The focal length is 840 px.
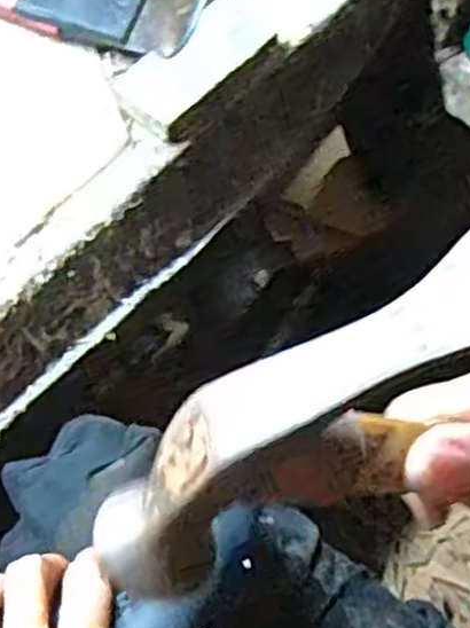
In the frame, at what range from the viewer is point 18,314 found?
0.486 metres

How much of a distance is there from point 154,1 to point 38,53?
83 mm

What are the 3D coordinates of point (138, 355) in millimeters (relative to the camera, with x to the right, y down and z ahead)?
(-120, 52, 1026)

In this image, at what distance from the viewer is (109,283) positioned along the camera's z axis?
1.740 feet

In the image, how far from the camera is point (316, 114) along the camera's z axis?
2.128 ft

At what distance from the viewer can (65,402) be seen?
3.157 feet

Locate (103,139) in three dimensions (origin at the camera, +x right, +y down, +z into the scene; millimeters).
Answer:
(-83, -110, 525)

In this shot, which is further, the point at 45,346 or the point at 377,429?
the point at 45,346

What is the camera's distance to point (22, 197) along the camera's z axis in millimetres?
508

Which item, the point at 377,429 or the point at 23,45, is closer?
the point at 377,429

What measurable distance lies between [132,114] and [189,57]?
53 mm

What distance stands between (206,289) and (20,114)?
1.858 ft

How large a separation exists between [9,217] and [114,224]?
63mm

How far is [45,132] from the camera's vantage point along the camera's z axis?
1.735ft

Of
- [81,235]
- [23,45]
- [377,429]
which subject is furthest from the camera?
[23,45]

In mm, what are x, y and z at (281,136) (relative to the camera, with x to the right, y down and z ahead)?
(33, -129, 615)

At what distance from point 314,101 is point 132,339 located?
0.474m

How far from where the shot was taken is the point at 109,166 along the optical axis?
519 mm

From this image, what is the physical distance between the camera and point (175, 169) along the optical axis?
527mm

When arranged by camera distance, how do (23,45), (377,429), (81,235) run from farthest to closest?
(23,45) → (81,235) → (377,429)

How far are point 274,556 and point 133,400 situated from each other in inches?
23.36

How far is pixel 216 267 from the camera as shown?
1092 millimetres

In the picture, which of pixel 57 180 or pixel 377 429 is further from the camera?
pixel 57 180
